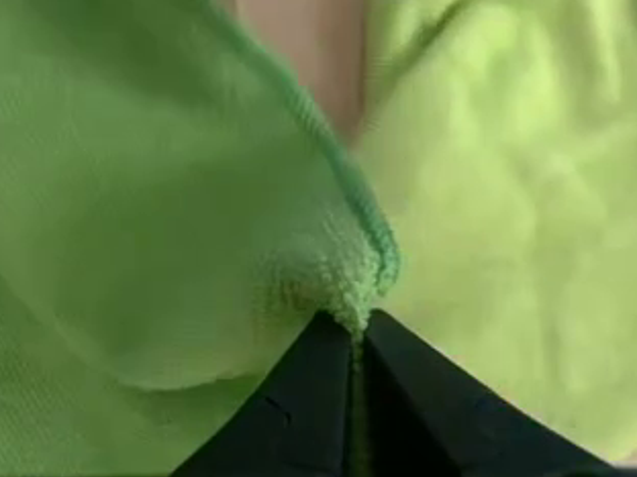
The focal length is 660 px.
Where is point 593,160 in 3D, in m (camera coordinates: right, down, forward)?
(0.094, -0.027, 0.232)

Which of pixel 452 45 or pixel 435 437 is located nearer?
pixel 435 437

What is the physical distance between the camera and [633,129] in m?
0.241

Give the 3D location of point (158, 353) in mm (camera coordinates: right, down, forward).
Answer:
(-35, 25, 141)

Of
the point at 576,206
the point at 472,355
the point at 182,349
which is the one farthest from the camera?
the point at 576,206

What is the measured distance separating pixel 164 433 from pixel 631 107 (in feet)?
0.651

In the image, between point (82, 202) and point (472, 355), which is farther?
point (472, 355)

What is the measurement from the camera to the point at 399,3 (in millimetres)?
226

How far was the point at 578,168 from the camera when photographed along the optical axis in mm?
229

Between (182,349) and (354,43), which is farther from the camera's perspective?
(354,43)

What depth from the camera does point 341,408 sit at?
7.2 cm

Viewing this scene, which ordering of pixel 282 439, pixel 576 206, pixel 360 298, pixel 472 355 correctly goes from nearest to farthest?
pixel 282 439
pixel 360 298
pixel 472 355
pixel 576 206

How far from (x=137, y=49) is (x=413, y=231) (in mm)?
94

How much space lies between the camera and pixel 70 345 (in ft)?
0.506

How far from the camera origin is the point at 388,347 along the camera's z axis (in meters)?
0.088

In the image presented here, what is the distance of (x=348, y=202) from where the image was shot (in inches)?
4.61

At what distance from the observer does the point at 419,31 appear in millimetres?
224

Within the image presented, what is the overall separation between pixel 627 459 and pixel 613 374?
0.025 m

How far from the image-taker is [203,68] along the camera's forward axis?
151mm

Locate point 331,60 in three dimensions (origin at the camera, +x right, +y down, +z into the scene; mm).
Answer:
(4, -60, 221)

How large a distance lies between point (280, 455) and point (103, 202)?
104mm

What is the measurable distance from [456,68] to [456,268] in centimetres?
6.7

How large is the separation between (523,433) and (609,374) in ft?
0.520
